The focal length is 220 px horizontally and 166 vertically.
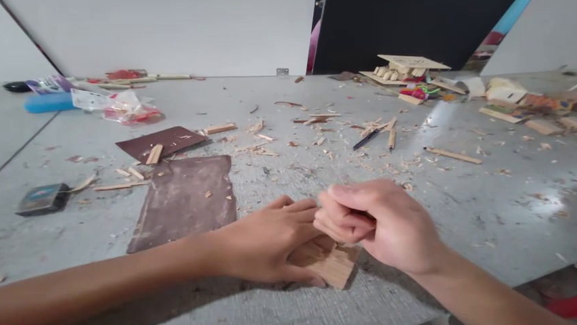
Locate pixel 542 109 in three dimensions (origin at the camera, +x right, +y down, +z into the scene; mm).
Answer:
(825, -229, 713)

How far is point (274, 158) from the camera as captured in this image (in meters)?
0.439

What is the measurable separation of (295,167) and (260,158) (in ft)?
0.241

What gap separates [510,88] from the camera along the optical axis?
30.50 inches

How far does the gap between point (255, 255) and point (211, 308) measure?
95mm

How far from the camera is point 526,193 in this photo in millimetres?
385

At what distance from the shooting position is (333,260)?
0.787 feet

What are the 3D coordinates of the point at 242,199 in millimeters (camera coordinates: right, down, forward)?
(-71, 78, 337)

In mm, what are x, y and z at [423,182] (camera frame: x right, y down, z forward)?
(249, 49, 395)

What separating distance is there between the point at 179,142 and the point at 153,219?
0.231 metres

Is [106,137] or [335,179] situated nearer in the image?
[335,179]

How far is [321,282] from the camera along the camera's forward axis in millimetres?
223

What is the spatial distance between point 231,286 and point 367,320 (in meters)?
0.149

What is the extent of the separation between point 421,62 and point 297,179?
36.16 inches

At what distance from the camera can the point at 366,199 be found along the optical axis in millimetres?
135

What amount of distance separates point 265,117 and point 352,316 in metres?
0.547

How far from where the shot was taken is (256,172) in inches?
15.64

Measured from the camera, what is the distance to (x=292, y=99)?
2.336ft

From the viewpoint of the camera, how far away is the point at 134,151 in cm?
43.8
